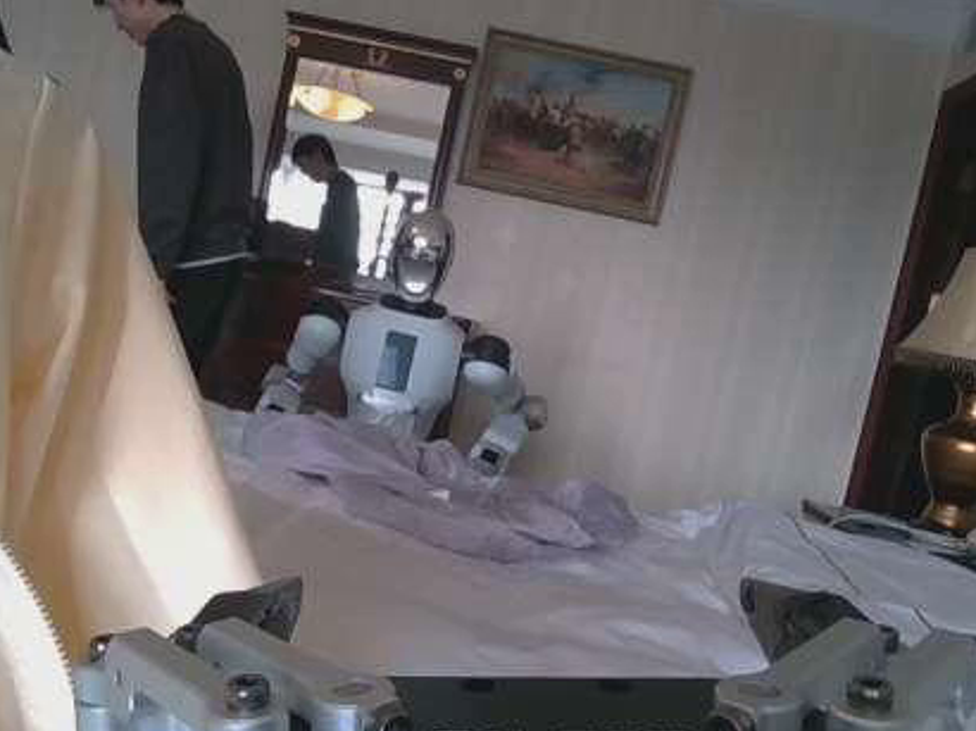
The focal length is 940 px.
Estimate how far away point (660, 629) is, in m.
0.92
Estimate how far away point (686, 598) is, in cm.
114.8
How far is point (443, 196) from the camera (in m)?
3.65
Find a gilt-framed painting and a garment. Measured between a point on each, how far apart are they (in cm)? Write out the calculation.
Gilt-framed painting: pixel (572, 125), depth ≈ 361.9 cm
Garment: pixel (339, 210), depth ≈ 364.9 cm
Gap across the image ≈ 96.6 cm
Depth gap = 364.9 − 361.9 = 3.0 cm
Distance = √(gap across the image² + depth gap²) = √(96.6² + 3.0²) = 96.6 cm
